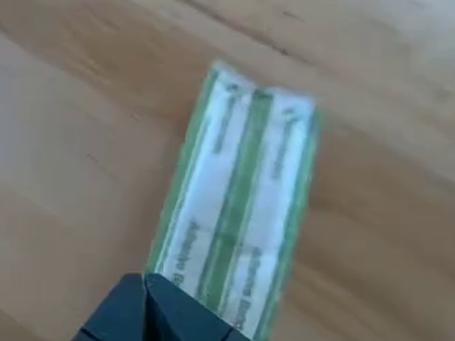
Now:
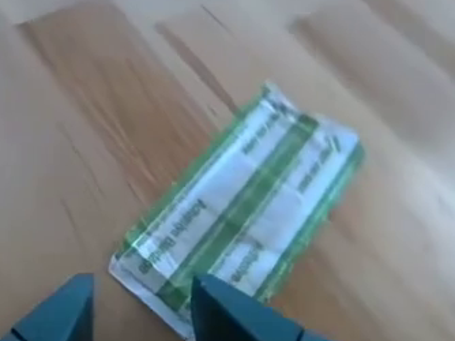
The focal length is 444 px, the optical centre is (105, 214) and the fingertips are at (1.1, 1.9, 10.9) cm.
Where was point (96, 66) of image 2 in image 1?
[59, 21]
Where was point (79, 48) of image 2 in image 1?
[36, 9]
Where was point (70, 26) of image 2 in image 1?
out of view
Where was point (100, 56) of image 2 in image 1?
[57, 9]
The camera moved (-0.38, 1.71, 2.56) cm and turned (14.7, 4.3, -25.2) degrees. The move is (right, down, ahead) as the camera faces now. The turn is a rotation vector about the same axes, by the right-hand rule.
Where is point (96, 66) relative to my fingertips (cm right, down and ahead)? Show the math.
Match in image 1: (59, 21)
Lens distortion: small
Corrected for the turn = (59, 21) rotated by (-14.7, -4.3, 25.2) degrees = (88, 134)
Shift in y = 134 - 66 = 68 px
Pixels from centre = 134 - 214 = -80 px
Depth = (focal length * move down - pixels from centre * move ahead) / shift = (444 * 1.71 - (-80) * 2.56) / 68 = (759.24 - (-204.8)) / 68 = 964.04 / 68 = 14.2 cm
Right of the camera = (x - centre x) * depth / focal length = (96 - 105) * 14.2 / 444 = -0.3 cm
Down from the camera = (y - centre y) * depth / focal length = (66 - 214) * 14.2 / 444 = -4.7 cm
From the fingertips = (right, down, depth) - fingertips = (-0.3, -4.7, 14.2) - (1.1, 1.9, 10.9) = (-1.4, -6.6, 3.3) cm
Between the fingers? no
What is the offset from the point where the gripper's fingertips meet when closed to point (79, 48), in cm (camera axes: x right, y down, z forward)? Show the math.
Match in image 1: (36, 9)
Lens distortion: small
Corrected for the turn = (36, 9) rotated by (-14.7, -4.3, 25.2) degrees = (73, 115)
Shift in y = 115 - 48 = 67 px
Pixels from centre = 115 - 214 = -99 px
Depth = (focal length * move down - pixels from centre * move ahead) / shift = (444 * 1.71 - (-99) * 2.56) / 67 = (759.24 - (-253.44)) / 67 = 1012.68 / 67 = 15.1 cm
Right of the camera = (x - centre x) * depth / focal length = (79 - 105) * 15.1 / 444 = -0.9 cm
Down from the camera = (y - centre y) * depth / focal length = (48 - 214) * 15.1 / 444 = -5.6 cm
From the fingertips = (right, down, depth) - fingertips = (-0.9, -5.6, 15.1) - (1.1, 1.9, 10.9) = (-2.0, -7.5, 4.2) cm
Between the fingers? no
